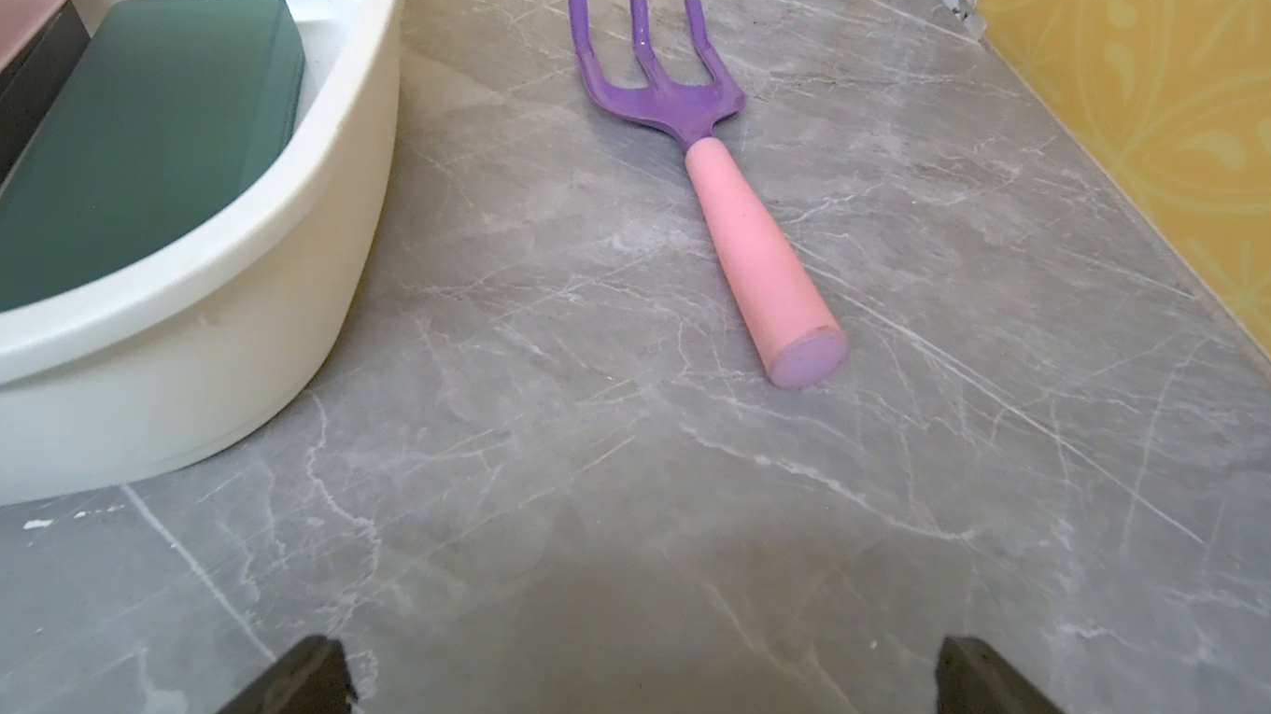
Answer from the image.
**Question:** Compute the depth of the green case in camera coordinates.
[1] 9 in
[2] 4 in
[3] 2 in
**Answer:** [1] 9 in

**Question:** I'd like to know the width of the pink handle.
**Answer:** 1 in

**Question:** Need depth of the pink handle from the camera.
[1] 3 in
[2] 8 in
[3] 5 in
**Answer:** [2] 8 in

